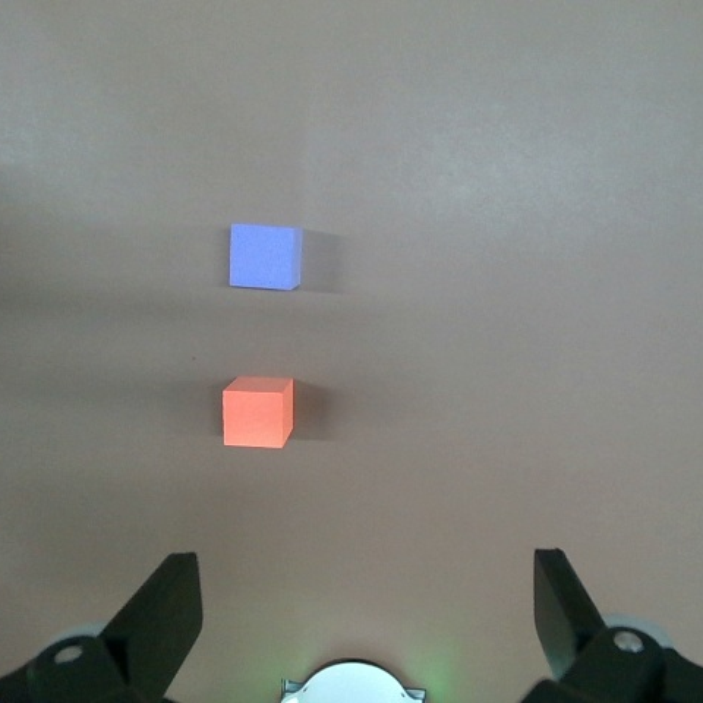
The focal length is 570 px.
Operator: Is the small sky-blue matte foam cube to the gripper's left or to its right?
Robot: left
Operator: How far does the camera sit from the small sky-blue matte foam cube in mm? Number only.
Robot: 543
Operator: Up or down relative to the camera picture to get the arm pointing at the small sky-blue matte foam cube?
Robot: up
